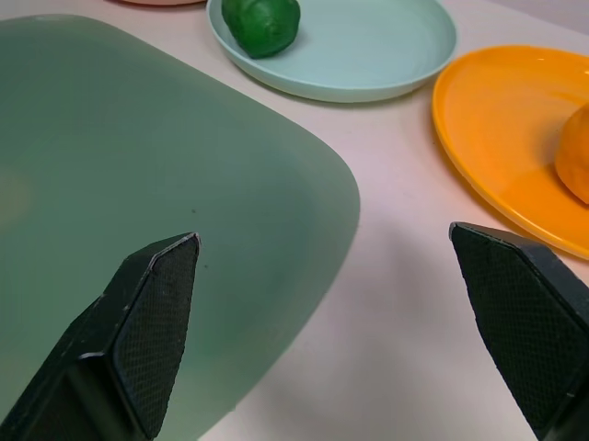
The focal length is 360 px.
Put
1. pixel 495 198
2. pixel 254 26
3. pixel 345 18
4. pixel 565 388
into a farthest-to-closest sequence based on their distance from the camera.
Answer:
pixel 345 18, pixel 254 26, pixel 495 198, pixel 565 388

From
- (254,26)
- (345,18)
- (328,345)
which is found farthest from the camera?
(345,18)

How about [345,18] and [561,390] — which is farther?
[345,18]

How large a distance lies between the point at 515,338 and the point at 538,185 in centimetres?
17.9

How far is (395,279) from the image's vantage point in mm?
174

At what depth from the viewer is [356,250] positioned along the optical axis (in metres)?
0.18

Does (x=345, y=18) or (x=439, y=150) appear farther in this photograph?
(x=345, y=18)

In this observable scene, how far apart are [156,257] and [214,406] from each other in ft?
0.28

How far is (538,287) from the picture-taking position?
0.07 meters

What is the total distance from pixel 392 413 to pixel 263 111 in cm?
18.5

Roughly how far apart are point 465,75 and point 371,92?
0.08 meters

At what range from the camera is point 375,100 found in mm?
256

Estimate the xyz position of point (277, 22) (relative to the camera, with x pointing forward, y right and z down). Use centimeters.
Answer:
(25.4, -0.9, -13.9)

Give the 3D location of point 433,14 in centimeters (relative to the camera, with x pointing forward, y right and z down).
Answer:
(30.1, 12.1, -17.3)

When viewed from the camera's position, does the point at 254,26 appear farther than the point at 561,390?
Yes

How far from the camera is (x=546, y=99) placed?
0.27m

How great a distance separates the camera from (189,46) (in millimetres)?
280

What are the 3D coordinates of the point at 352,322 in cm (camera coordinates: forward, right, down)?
(16.1, 2.8, 4.6)

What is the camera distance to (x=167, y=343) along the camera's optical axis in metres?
0.08

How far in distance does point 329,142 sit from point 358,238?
0.07m

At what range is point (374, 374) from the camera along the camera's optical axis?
5.83 inches

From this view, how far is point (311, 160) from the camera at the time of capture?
216mm

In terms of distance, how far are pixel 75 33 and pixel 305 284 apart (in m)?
0.27
